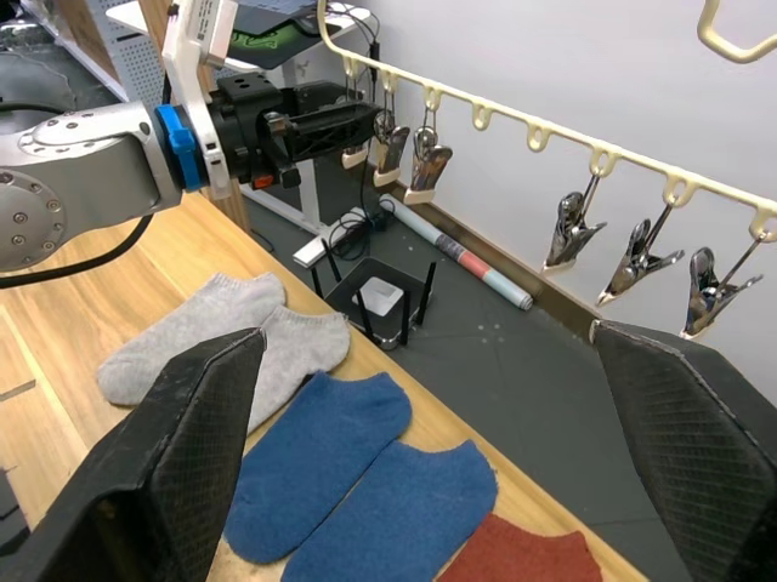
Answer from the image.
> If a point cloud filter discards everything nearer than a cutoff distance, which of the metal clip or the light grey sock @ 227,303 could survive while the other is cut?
the light grey sock
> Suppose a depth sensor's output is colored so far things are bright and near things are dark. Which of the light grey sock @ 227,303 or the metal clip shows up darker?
the metal clip
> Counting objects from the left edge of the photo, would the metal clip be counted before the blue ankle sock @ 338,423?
no
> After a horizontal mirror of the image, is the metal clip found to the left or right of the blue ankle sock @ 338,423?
left
